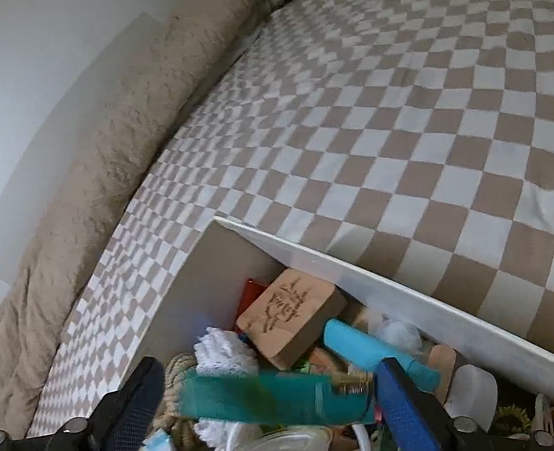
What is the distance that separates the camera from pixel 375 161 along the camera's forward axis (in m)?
0.30

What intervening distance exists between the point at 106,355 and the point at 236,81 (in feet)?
2.26

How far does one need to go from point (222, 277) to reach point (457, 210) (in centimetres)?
19.2

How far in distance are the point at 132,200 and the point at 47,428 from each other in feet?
2.35

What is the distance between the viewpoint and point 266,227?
1.178 ft

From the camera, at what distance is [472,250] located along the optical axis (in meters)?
0.19

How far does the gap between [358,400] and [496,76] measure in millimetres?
341

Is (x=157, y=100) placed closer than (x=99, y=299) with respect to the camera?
No

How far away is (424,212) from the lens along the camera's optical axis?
23.4 centimetres

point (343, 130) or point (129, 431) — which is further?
point (343, 130)

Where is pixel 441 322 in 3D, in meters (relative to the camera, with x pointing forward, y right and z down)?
(0.105, 0.065, 0.035)

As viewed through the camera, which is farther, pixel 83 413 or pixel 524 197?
pixel 83 413

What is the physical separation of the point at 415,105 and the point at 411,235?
166 millimetres

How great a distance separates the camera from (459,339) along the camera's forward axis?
109 millimetres

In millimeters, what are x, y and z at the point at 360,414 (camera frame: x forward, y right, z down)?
(91, 30, 65)

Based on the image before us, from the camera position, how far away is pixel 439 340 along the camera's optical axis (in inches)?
5.47

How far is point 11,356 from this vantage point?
2.199ft

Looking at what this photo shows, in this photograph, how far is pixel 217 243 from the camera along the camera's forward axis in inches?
9.12

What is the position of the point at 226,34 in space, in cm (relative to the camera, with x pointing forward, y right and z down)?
(78.3, -13.9, -56.5)

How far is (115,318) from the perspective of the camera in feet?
1.73

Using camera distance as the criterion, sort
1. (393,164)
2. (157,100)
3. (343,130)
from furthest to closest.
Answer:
(157,100) > (343,130) > (393,164)

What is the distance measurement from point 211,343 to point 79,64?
1.18 metres

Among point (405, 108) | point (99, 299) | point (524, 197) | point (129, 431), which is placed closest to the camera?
point (129, 431)
